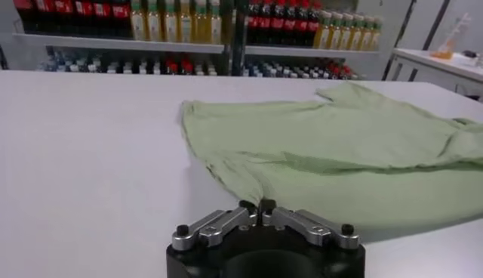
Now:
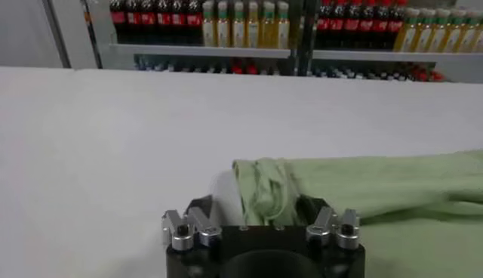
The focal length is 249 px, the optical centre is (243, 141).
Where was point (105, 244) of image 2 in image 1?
[92, 251]
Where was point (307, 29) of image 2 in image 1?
[239, 25]
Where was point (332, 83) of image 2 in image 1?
[267, 82]
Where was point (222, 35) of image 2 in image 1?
[153, 29]
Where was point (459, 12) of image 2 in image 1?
[359, 17]
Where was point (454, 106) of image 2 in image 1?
[360, 100]
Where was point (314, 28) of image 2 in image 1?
[245, 25]
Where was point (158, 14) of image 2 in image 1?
[77, 2]
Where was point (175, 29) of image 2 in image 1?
[99, 20]
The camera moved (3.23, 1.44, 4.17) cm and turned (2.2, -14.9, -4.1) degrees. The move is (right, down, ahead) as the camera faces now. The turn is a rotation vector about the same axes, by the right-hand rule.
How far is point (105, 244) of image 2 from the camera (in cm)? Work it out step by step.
Match in image 1: (92, 251)
Lens distortion: small
Corrected for the turn = (92, 251) rotated by (-2.2, 14.9, 4.1) degrees = (162, 241)
Shift in x = 162 - 105 = 57 px
Pixels from centre = 162 - 243 = -81 px
Depth = (focal length × move right - pixels from centre × move ahead) / shift = (249 × 3.23 - (-81) × 4.17) / 57 = (804.27 - (-337.77)) / 57 = 1142.04 / 57 = 20.0 cm
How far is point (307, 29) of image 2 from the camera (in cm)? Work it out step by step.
Match in image 1: (239, 25)
Lens distortion: small
Corrected for the turn = (239, 25) rotated by (-2.2, 14.9, 4.1) degrees = (313, 35)
Shift in x = 313 - 307 = 6 px, too small to triangulate
Depth ≈ 110.4 cm
